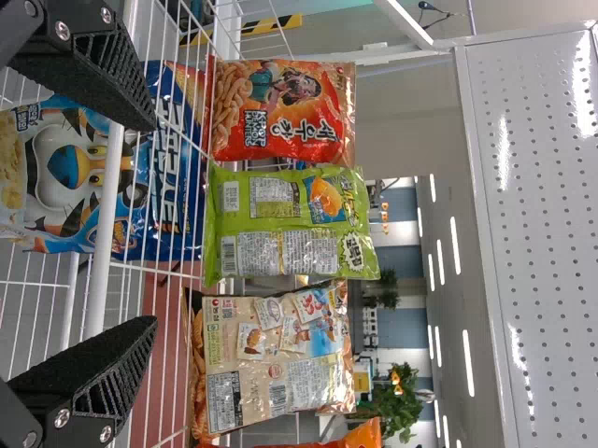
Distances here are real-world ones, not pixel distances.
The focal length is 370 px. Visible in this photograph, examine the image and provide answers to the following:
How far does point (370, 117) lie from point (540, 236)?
1381 millimetres

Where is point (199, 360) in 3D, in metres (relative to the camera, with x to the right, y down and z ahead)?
(-0.114, 0.153, 0.402)

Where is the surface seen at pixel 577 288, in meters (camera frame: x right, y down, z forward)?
(0.326, 0.080, 0.433)

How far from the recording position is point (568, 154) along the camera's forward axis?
1.520ft

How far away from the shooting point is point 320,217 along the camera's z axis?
483 millimetres

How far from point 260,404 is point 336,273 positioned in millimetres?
179

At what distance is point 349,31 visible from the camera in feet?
6.166

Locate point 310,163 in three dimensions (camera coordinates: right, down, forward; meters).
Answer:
(0.011, -0.087, 0.553)

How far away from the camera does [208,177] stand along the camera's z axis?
0.486 m

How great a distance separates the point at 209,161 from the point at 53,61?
0.386 meters

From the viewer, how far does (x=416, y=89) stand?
1.688m

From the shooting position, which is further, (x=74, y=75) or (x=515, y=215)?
(x=515, y=215)

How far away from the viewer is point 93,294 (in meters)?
0.282

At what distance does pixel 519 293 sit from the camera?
1.459ft

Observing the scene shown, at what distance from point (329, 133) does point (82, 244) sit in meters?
0.349

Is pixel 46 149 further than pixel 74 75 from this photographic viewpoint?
Yes

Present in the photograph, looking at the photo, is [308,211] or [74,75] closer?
[74,75]

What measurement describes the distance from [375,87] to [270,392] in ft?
5.268

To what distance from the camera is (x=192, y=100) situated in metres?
0.493

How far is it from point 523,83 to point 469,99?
0.073m

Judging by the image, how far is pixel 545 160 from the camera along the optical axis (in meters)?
0.468
